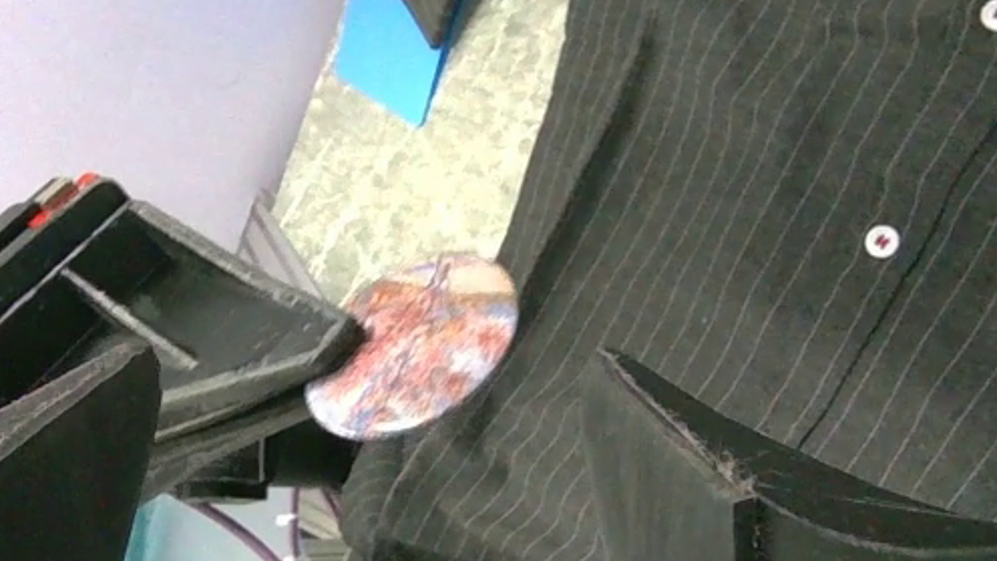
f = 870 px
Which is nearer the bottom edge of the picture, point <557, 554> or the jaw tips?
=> Point <557, 554> is closer to the bottom edge than the jaw tips.
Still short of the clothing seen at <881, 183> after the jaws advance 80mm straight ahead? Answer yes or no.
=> Yes.
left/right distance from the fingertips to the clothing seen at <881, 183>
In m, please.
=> The horizontal offset in the image from the tool tip to the clothing seen at <881, 183> is 0.174m to the right.
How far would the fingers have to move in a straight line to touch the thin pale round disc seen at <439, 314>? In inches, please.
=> The distance from the fingertips to the thin pale round disc seen at <439, 314> is 0.8in.
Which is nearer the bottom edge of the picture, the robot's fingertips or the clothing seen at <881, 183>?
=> The robot's fingertips are nearer the bottom of the picture than the clothing seen at <881, 183>.
